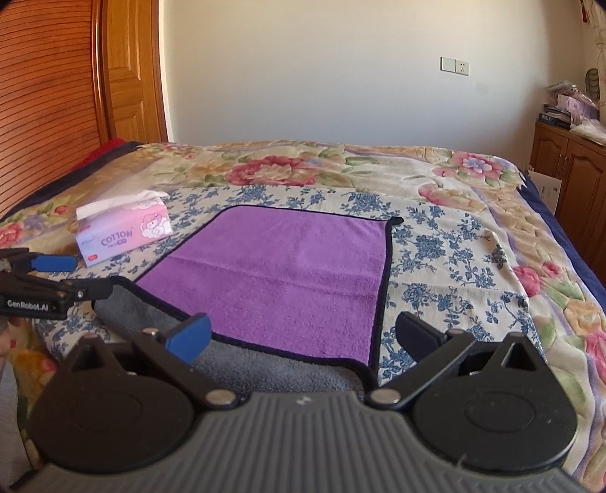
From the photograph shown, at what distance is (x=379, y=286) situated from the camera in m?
0.293

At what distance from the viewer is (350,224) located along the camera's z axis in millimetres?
424

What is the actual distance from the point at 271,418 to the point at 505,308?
1.052 ft

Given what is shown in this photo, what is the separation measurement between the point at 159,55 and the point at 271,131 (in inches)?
42.41

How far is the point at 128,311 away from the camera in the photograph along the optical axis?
0.231 meters

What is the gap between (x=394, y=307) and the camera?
0.277m

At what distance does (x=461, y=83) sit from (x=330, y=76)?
0.770 m

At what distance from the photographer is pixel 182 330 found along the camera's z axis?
9.8 cm

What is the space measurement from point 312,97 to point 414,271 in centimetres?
149.2

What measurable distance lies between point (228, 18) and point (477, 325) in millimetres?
1978

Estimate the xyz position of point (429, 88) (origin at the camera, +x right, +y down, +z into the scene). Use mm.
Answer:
(702, -907, 1281)

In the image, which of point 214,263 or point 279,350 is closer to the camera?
point 279,350

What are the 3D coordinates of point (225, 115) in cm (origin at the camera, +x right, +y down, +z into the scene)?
(-53.3, -89.5, 168.4)

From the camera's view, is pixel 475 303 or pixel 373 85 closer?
pixel 475 303

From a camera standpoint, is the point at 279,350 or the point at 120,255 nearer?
the point at 279,350

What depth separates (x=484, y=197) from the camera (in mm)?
589

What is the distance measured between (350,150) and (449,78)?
99.4 cm

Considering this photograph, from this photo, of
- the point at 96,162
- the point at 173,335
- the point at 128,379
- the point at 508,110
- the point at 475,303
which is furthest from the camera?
the point at 508,110

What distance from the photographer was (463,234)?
16.02 inches

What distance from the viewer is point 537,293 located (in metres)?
0.303

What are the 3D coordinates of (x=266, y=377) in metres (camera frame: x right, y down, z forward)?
(-0.029, 0.095, 0.191)

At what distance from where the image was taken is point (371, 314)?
262mm

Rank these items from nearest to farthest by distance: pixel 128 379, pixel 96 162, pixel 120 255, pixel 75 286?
pixel 128 379 < pixel 75 286 < pixel 120 255 < pixel 96 162
